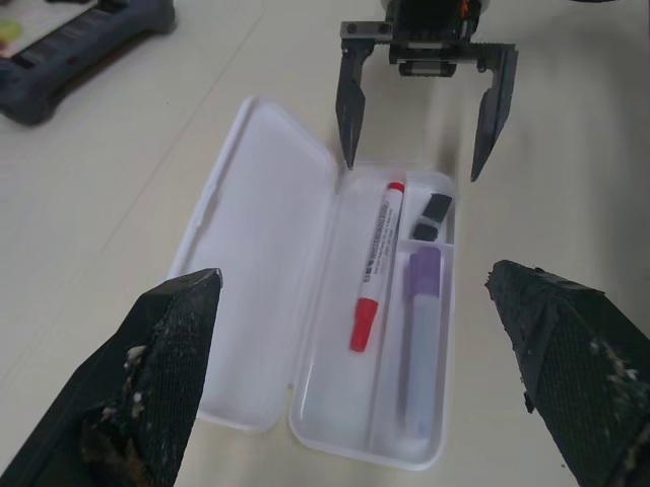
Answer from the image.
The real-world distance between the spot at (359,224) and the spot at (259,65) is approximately twenty-four centimetres.
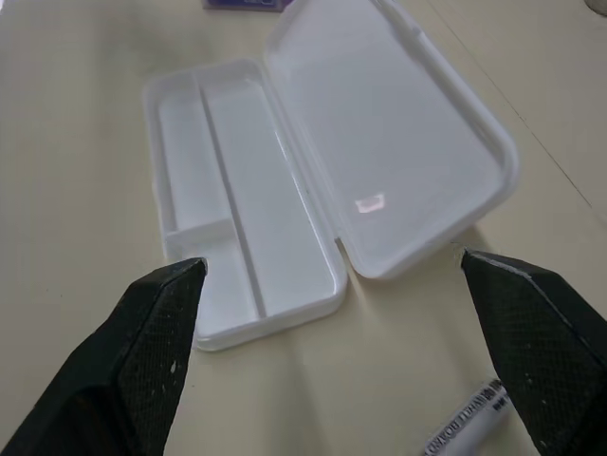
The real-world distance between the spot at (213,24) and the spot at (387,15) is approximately nineteen centimetres.
